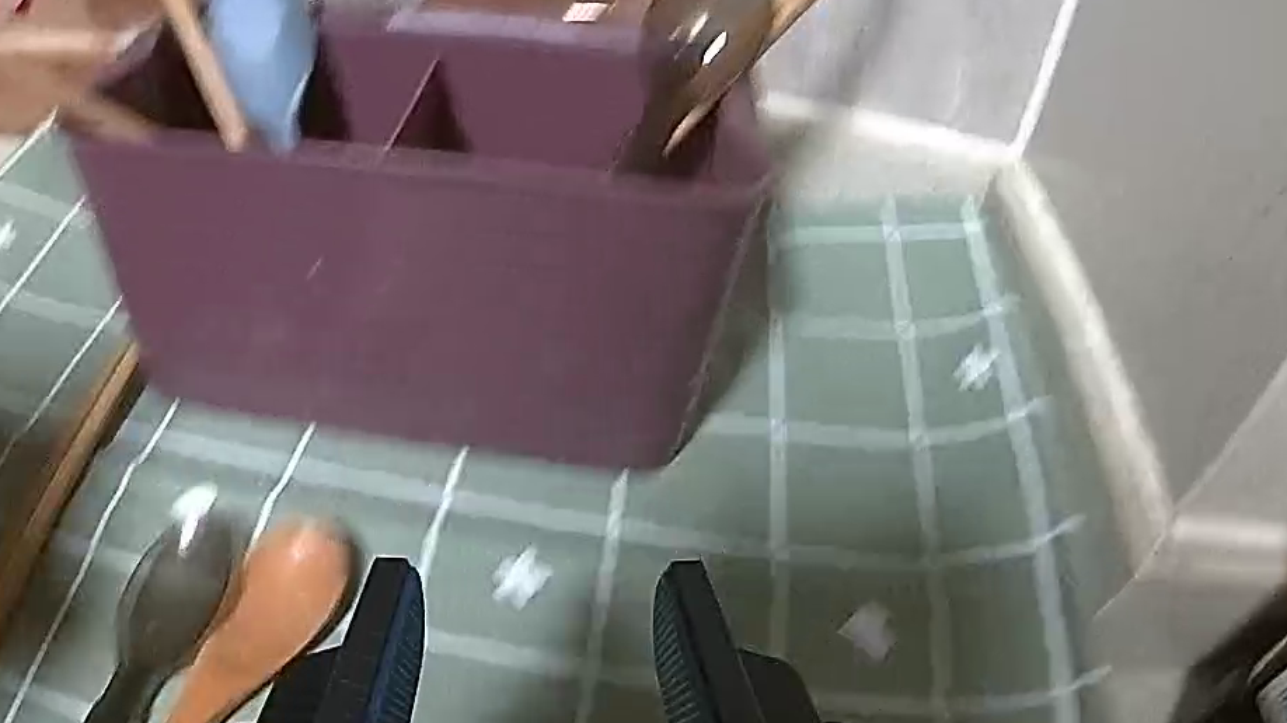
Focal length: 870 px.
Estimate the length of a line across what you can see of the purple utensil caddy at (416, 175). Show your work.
True span ~ 13.0 cm
Opposite edges: (378, 431), (441, 14)
Span in pixels = sqrt((441 - 378)**2 + (431 - 14)**2) = 422 px
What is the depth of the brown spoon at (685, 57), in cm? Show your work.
True span ~ 2.9 cm
Opposite edges: (643, 27), (729, 88)
Span in pixels = sqrt((729 - 643)**2 + (88 - 27)**2) = 105 px
Distance from the camera = focal length * true span / span in pixels = 870 * 2.9 / 105 = 24.0 cm
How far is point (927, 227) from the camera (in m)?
0.326
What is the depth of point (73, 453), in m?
0.247
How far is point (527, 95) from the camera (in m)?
0.256
